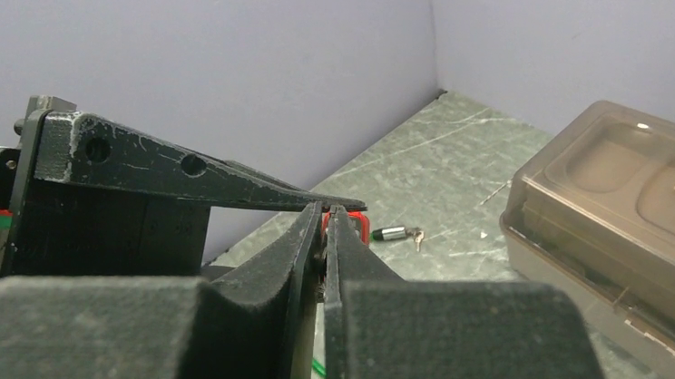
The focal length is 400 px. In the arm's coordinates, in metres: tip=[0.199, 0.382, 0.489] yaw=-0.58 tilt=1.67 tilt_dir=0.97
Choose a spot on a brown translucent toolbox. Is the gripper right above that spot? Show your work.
Brown translucent toolbox: at (608, 219)
Spot straight below the gripper: below the image
Error right in the image ~ 0.219 m
Error up in the image ~ 0.162 m
Image right, in the arm's axes = (cos(yaw), sin(yaw)) = (cos(-0.58), sin(-0.58)) = (0.836, -0.548)
Image up, in the arm's axes = (-sin(yaw), cos(yaw)) = (0.548, 0.836)
Move = error right * image right + error up * image up = 0.219 * (0.836, -0.548) + 0.162 * (0.548, 0.836) = (0.272, 0.015) m
New position = tip + move = (0.199, 0.382) + (0.272, 0.015) = (0.471, 0.397) m
Length of the move = sqrt(0.272**2 + 0.015**2) = 0.272 m
Lined up (within 0.02 m)? 0.272 >= 0.02, so no
